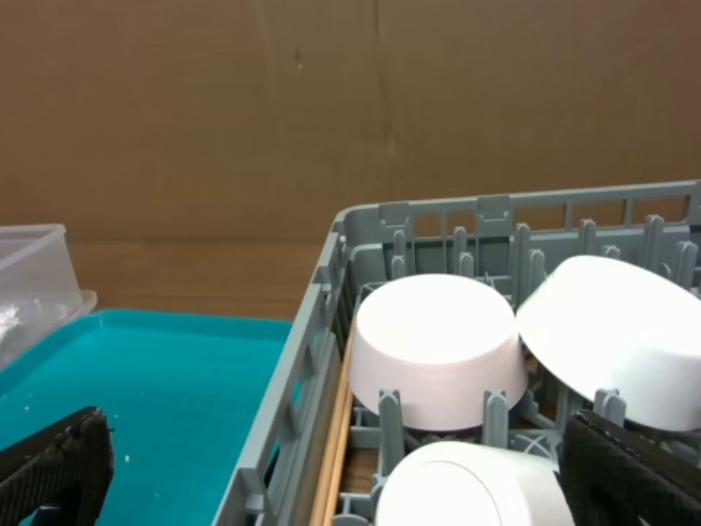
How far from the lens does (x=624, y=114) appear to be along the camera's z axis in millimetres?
502

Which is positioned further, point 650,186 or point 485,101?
point 485,101

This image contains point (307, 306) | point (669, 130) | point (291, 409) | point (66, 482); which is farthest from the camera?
point (669, 130)

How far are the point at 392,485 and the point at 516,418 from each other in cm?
18.1

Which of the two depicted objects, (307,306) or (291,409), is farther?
(307,306)

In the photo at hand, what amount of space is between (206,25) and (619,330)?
561 mm

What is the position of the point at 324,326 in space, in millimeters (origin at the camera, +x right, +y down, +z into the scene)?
(-19, 46, 341)

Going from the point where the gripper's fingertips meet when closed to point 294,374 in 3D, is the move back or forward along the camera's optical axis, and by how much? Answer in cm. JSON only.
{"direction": "forward", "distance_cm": 15.8}

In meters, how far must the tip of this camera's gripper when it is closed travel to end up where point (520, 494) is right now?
0.086

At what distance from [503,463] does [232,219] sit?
590 millimetres

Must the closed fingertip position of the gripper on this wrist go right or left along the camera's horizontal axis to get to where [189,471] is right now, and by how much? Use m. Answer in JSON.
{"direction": "left", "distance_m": 0.106}

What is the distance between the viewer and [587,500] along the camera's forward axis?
0.088 meters

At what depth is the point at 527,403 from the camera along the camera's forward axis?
31.4 cm

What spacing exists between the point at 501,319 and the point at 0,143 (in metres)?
0.846

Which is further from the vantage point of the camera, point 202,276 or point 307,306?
point 202,276

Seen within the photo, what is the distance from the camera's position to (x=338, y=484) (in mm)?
272

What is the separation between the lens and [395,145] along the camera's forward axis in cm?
57.8

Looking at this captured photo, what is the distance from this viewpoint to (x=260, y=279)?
22.50 inches

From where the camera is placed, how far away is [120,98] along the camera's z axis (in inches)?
25.73

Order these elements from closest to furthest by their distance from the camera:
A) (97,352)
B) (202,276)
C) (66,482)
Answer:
1. (66,482)
2. (97,352)
3. (202,276)

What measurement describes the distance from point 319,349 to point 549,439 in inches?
5.99

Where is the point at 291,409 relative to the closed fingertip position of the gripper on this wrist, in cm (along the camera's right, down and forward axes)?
(-2.7, 4.2, 15.0)

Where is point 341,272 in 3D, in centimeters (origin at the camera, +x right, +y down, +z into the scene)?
(-0.8, 0.8, 40.7)

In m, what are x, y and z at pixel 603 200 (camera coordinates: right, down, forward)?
(0.227, -0.056, 0.431)

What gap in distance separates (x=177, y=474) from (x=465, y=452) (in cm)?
23.1

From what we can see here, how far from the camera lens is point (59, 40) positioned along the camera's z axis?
0.640 m

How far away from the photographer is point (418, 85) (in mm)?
542
